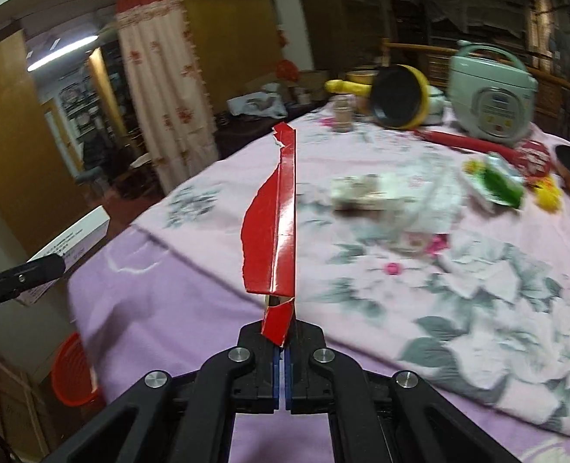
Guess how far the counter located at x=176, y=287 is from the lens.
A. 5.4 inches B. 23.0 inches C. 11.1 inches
C
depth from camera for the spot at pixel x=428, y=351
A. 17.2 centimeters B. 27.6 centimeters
A
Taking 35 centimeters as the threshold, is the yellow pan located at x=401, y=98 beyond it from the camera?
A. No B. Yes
B
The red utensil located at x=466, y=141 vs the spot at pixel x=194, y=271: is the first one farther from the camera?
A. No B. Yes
B
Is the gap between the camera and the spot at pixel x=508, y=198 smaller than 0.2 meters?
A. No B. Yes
A
